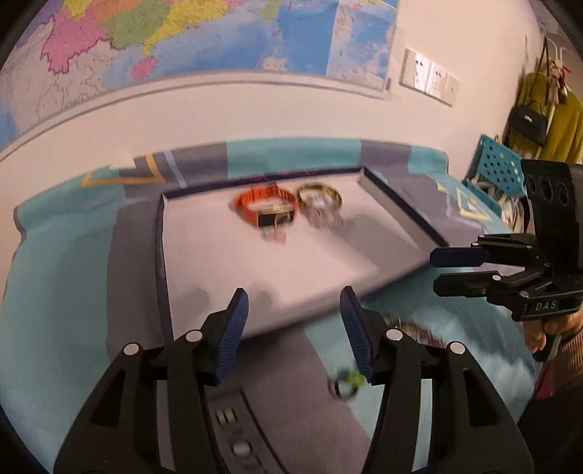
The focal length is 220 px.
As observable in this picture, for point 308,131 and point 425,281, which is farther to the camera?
point 308,131

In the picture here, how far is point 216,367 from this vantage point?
0.064 metres

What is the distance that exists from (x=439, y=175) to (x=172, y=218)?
57.2cm

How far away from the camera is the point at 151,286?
0.558ft

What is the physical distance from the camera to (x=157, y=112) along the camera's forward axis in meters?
0.233

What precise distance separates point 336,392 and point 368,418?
0.114 ft

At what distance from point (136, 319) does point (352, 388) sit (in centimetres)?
18.1

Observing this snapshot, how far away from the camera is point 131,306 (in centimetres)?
15.1

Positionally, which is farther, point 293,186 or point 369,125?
point 369,125

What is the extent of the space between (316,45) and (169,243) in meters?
0.345

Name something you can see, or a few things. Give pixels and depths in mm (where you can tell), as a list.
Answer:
- blue crate (495, 168)
- white tray (159, 255): 166 mm
- orange watch band (254, 202)
- green ring (347, 381)
- clear bead bracelet (324, 216)
- small pink ring (275, 231)

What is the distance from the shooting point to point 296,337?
16.2 centimetres

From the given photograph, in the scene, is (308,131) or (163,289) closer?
(163,289)

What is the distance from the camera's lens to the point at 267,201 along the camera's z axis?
0.913ft

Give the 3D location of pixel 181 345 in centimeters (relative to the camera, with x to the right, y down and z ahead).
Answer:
(-4.1, 4.0, 6.8)

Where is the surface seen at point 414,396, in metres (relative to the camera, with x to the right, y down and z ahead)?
(0.034, 0.045, 0.044)

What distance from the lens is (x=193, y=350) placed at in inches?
2.61

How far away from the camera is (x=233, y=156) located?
31.1cm
